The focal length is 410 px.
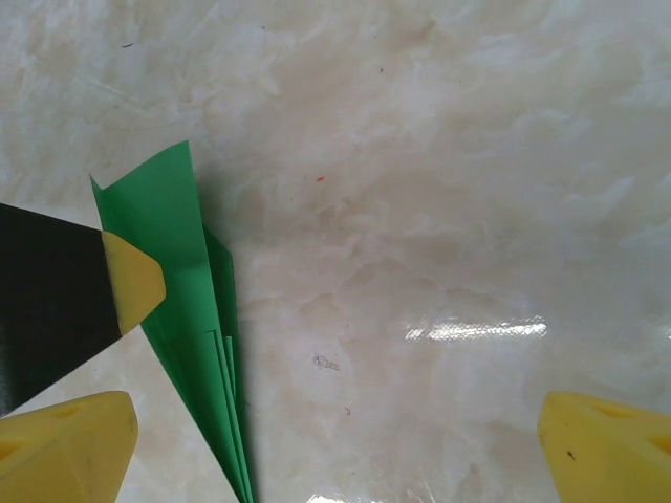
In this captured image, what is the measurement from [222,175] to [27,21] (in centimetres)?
31.8

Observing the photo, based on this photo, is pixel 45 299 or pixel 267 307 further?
pixel 267 307

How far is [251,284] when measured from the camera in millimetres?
209

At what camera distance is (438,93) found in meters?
0.174

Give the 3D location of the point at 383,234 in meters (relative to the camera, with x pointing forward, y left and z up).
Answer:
(0.178, -0.020, 0.009)

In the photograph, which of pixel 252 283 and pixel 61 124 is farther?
pixel 61 124

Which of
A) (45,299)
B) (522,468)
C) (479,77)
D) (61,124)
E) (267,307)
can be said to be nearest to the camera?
(45,299)

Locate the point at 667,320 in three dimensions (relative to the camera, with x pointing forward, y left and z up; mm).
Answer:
(127, -103, -20)

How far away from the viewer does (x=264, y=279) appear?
0.673 ft

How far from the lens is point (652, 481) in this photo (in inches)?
2.43

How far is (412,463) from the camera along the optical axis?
0.520ft

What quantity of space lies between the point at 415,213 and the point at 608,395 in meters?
0.093

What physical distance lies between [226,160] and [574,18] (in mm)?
172

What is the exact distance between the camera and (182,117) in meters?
0.252

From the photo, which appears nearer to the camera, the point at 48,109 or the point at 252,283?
the point at 252,283

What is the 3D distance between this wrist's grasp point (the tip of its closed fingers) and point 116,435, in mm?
48

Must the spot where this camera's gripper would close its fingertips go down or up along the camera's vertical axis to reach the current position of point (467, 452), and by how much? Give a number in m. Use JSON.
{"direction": "down", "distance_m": 0.037}

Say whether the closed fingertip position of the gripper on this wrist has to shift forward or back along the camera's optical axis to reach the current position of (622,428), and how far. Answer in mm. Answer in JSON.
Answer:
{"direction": "back", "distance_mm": 22}

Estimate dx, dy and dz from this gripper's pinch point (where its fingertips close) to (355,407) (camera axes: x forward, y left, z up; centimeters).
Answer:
(8.0, -0.8, -2.8)

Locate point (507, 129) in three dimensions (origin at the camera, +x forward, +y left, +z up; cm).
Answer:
(15.8, -6.6, 4.9)

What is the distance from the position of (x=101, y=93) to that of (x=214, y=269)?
185mm

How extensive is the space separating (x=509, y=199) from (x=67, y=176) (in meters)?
0.311

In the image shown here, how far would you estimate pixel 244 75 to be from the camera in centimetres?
23.2

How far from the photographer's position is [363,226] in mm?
183

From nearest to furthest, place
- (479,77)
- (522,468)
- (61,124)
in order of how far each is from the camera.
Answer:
1. (522,468)
2. (479,77)
3. (61,124)

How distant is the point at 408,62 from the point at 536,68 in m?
0.054

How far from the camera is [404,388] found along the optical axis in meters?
0.164
